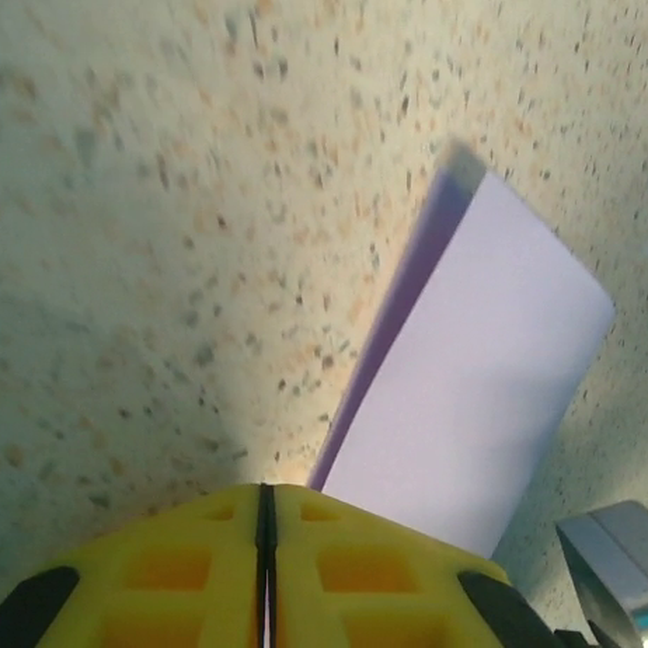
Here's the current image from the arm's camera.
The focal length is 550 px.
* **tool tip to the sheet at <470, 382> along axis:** 1.9 inches
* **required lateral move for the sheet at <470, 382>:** right
